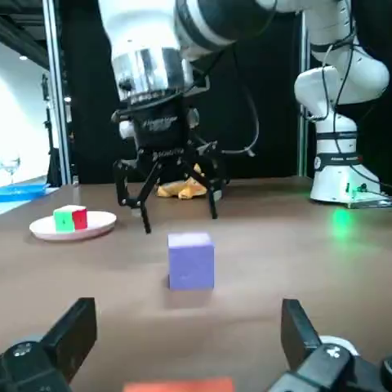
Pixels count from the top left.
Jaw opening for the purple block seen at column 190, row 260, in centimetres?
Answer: To grasp the purple block seen at column 190, row 260, the gripper must open about 6.0 cm.
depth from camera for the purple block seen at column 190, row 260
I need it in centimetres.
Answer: The estimated depth of the purple block seen at column 190, row 260 from the camera is 41.5 cm.
